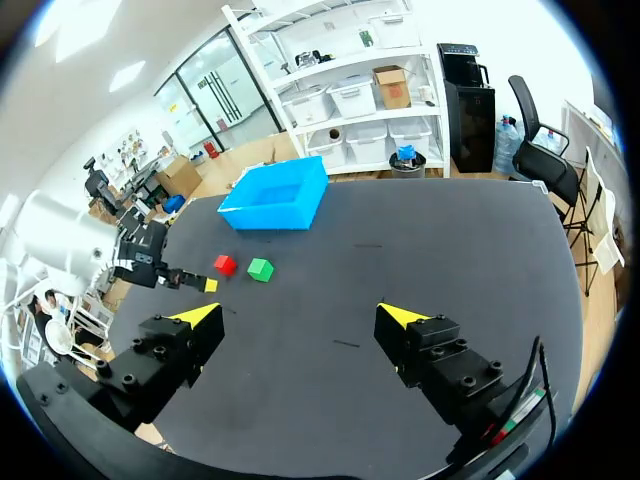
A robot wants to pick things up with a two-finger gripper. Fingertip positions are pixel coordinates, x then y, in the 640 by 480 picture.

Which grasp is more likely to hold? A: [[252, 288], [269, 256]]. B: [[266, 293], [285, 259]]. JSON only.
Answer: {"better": "A", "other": "misses"}

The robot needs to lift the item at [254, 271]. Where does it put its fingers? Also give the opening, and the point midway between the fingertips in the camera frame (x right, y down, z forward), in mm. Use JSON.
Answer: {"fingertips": [[252, 286], [269, 259]], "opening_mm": 61, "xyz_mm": [-85, 71, 376]}

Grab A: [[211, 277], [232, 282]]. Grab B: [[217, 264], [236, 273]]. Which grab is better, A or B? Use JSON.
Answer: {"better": "B", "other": "misses"}

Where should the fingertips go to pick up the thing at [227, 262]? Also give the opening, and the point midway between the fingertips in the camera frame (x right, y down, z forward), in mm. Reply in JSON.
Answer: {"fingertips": [[219, 277], [236, 257]], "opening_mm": 57, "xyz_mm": [-169, 72, 421]}

